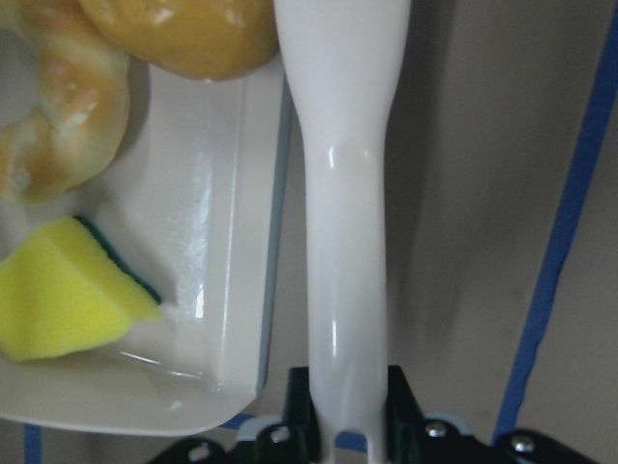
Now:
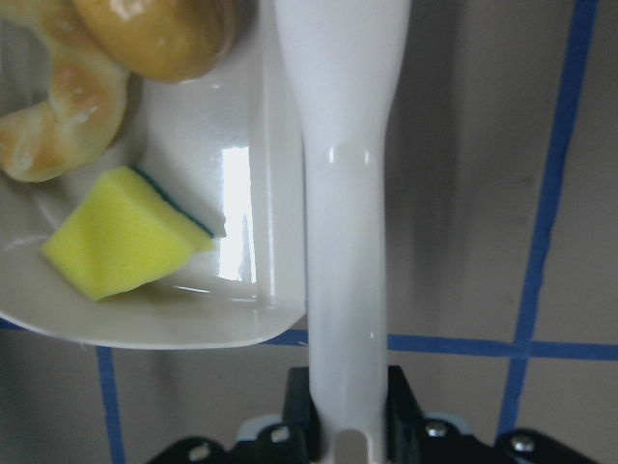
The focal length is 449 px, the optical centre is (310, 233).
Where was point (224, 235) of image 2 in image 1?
[174, 301]
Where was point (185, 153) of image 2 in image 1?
[141, 209]
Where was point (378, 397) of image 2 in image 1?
moved
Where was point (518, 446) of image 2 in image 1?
on the gripper
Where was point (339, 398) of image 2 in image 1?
moved
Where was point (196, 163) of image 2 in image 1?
[151, 222]
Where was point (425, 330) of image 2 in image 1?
hidden
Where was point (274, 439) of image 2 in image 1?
on the gripper
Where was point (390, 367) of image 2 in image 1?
on the gripper
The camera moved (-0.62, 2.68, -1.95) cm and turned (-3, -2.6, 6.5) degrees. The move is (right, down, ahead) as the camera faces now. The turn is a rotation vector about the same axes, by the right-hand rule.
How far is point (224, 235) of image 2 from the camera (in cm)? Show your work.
In image 1: (174, 301)
Lens distortion: small
Without the rotation = (174, 301) rotated by (3, 2.6, -6.5) degrees = (204, 290)
Shift in y = 290 − 235 = 55 px
Pixels from centre = 290 − 233 = 57 px
Depth = (focal length × move down − pixels from centre × move ahead) ÷ shift = (449 × 2.68 − 57 × (-1.95)) ÷ 55 = (1203.32 − (-111.15)) ÷ 55 = 1314.47 ÷ 55 = 23.9 cm
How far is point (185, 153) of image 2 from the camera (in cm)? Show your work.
In image 1: (141, 209)
Lens distortion: small
Without the rotation = (141, 209) rotated by (3, 2.6, -6.5) degrees = (160, 204)
Shift in y = 204 − 153 = 51 px
Pixels from centre = 204 − 233 = -29 px
Depth = (focal length × move down − pixels from centre × move ahead) ÷ shift = (449 × 2.68 − (-29) × (-1.95)) ÷ 51 = (1203.32 − 56.55) ÷ 51 = 1146.77 ÷ 51 = 22.5 cm
